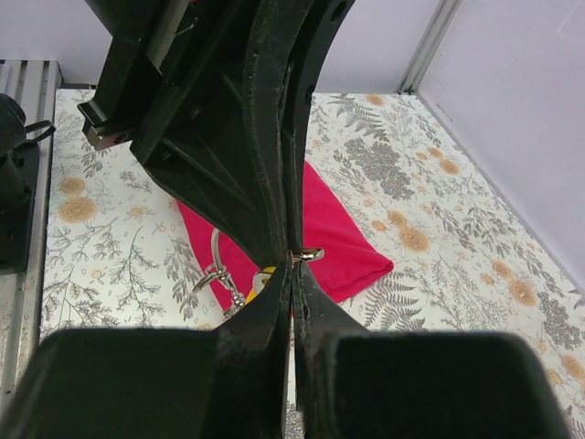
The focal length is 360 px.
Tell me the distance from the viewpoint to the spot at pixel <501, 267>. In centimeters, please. approx. 53.4cm
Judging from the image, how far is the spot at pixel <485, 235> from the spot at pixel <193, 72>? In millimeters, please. approx. 568mm
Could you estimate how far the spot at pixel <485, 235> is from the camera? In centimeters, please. approx. 57.0cm
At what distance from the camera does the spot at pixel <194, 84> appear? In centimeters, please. approx. 12.2cm
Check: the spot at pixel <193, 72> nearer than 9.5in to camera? yes
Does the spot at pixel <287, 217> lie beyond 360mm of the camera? no
